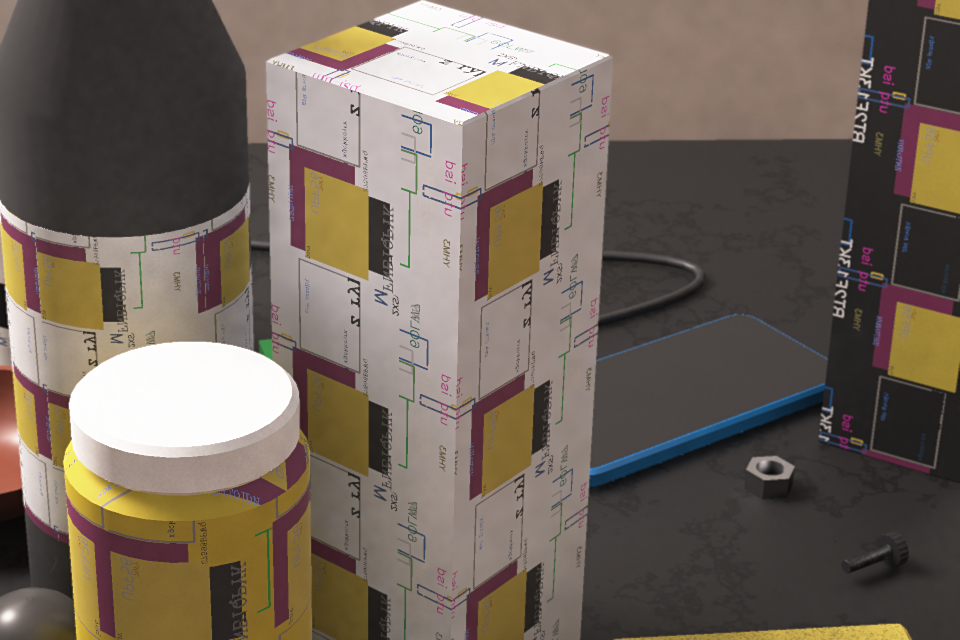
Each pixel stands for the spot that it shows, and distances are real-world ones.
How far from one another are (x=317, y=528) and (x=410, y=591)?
0.038 metres

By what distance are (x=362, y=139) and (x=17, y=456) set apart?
267mm

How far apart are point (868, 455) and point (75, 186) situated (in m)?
0.342

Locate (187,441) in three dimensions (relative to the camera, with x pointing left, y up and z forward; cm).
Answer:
(7.7, -3.2, 56.8)

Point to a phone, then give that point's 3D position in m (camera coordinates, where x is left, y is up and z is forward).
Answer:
(696, 392), at (-0.085, -0.028, 0.847)

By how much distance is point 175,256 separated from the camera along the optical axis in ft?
2.097

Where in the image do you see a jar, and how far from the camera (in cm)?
(189,498), 57.3 cm

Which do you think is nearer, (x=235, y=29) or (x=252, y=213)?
(x=252, y=213)

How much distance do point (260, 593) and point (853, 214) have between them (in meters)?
0.297

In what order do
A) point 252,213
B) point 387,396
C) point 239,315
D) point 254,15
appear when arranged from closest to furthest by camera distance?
point 387,396 < point 239,315 < point 252,213 < point 254,15

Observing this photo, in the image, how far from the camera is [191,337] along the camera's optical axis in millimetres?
654

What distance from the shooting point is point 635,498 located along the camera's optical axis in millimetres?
793

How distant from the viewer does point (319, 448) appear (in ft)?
2.141

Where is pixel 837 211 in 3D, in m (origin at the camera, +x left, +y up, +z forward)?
(-0.169, 0.051, 1.022)

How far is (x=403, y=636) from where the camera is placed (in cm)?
65.9

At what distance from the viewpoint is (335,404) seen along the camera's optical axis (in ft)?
2.103

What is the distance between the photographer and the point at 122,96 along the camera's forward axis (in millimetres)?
614

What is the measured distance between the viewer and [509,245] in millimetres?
605

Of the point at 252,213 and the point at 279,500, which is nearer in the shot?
the point at 279,500
